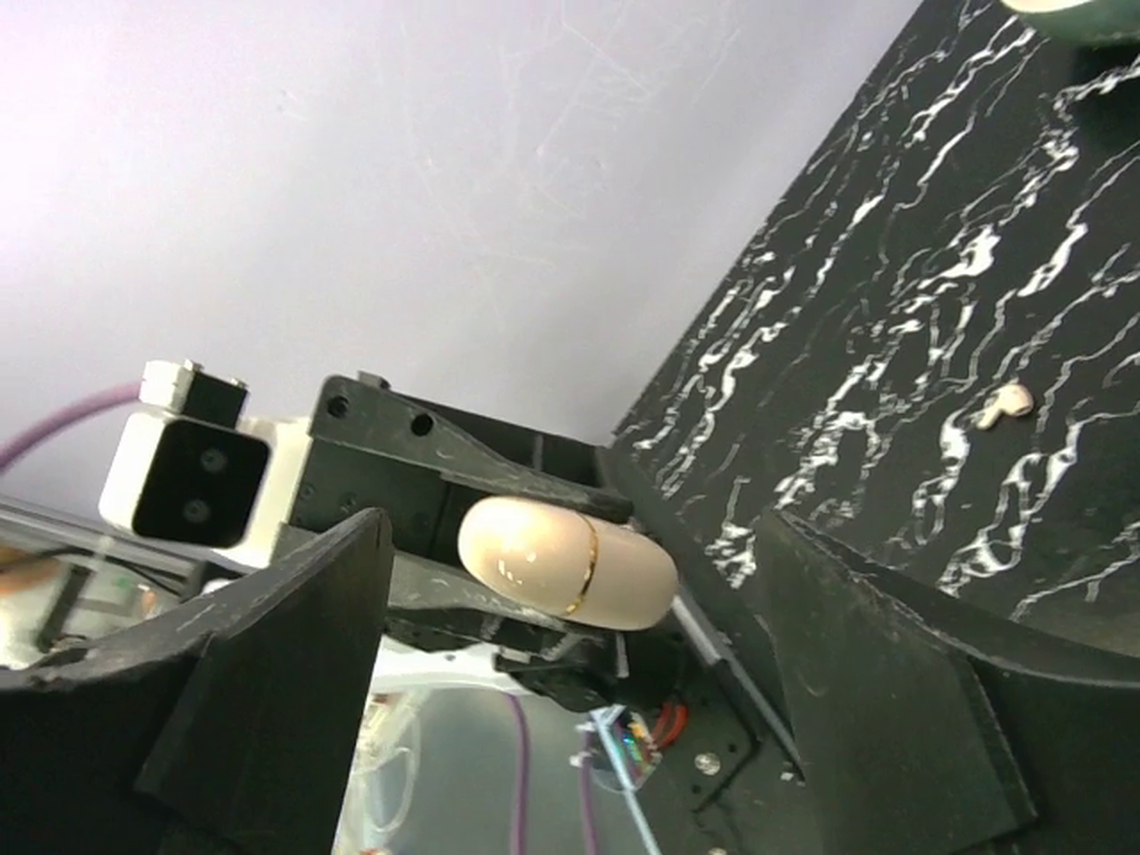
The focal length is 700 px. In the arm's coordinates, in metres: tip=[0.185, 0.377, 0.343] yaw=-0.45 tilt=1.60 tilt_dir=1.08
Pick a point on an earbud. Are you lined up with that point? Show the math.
Earbud: at (572, 565)
Going straight down, the gripper lands at: (568, 525)
Error right in the image ≈ -0.001 m
Error up in the image ≈ -0.008 m
Image right, in the arm's axes = (cos(yaw), sin(yaw)) = (cos(-0.45), sin(-0.45)) = (0.900, -0.435)
Image up, in the arm's axes = (-sin(yaw), cos(yaw)) = (0.435, 0.900)
Move = error right × image right + error up × image up = -0.001 × (0.900, -0.435) + (-0.008) × (0.435, 0.900) = (-0.004, -0.007) m
New position = tip + move = (0.185, 0.377) + (-0.004, -0.007) = (0.181, 0.370) m
Length of the move = √((-0.004)² + (-0.007)²) = 0.008 m
Lined up (within 0.02 m)? 0.008 < 0.02, so yes
